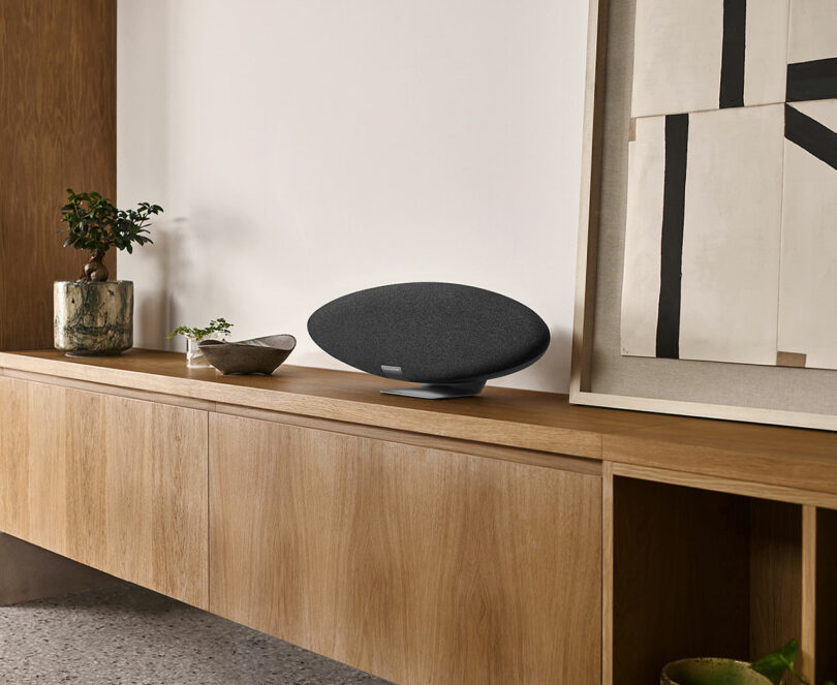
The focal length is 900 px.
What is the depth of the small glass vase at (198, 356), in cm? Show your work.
Endpoints: (194, 338), (194, 368)
True size ~ 6.6 cm
Size in pixels = 368 - 338 = 30 px
Distance = focal length * true size / size in pixels = 900 * 6.6 / 30 = 198.0 cm
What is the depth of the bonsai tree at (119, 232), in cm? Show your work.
Endpoints: (60, 212), (163, 212)
True size ~ 25.9 cm
Size in pixels = 163 - 60 = 103 px
Distance = focal length * true size / size in pixels = 900 * 25.9 / 103 = 226.3 cm
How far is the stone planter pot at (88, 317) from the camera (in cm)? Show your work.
Endpoints: (53, 317), (133, 317)
True size ~ 19.5 cm
Size in pixels = 133 - 53 = 80 px
Distance = focal length * true size / size in pixels = 900 * 19.5 / 80 = 219.4 cm
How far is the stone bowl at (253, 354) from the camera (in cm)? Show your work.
Endpoints: (200, 352), (296, 344)
True size ~ 18.6 cm
Size in pixels = sqrt((296 - 200)**2 + (352 - 344)**2) = 96 px
Distance = focal length * true size / size in pixels = 900 * 18.6 / 96 = 174.4 cm
